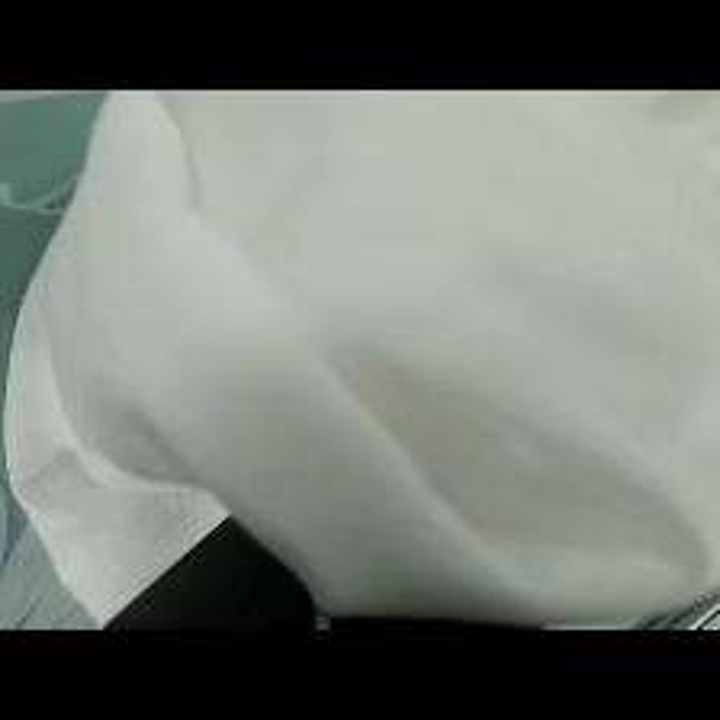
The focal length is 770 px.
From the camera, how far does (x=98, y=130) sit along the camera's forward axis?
0.17 meters

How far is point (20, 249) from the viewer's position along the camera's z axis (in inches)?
6.50

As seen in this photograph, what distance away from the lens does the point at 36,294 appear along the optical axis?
0.17m

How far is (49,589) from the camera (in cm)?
19.5

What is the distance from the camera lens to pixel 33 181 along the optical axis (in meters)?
0.16

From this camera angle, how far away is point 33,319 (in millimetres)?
165
